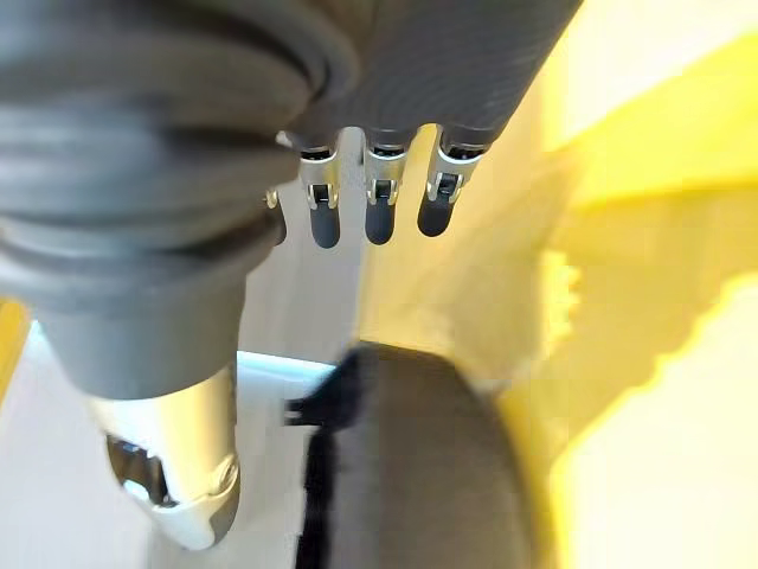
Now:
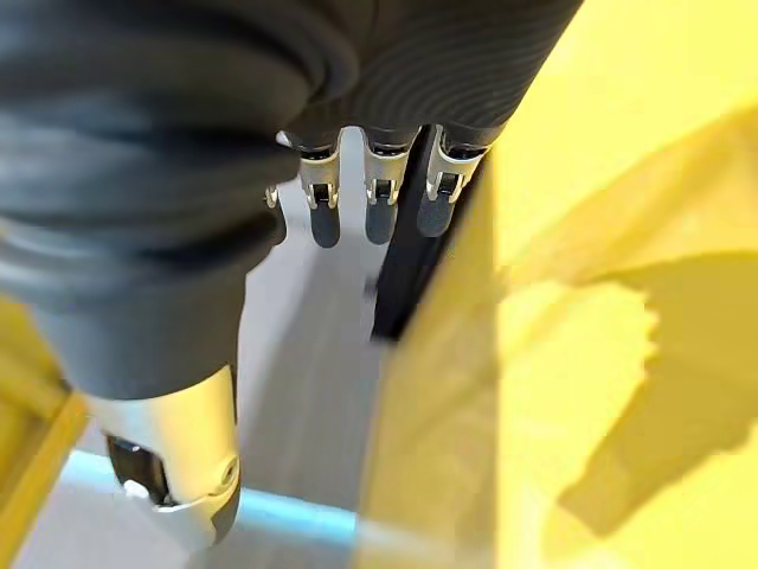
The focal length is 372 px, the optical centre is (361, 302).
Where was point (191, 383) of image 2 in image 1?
on the gripper
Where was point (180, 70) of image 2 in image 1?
on the gripper
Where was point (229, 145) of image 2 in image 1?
on the gripper
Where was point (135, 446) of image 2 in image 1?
on the gripper
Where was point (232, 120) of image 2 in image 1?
on the gripper
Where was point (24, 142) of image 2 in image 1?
on the gripper
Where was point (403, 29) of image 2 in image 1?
on the gripper
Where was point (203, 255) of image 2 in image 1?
on the gripper
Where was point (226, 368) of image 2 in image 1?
on the gripper
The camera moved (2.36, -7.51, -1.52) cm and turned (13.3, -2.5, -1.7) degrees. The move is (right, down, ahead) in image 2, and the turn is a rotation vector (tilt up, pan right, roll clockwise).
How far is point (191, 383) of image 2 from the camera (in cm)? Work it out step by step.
Match in image 1: it moves with the camera, so can't triangulate
Depth ≈ 6.9 cm
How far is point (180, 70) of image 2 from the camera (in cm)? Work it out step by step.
Match in image 1: it moves with the camera, so can't triangulate
Depth ≈ 4.3 cm
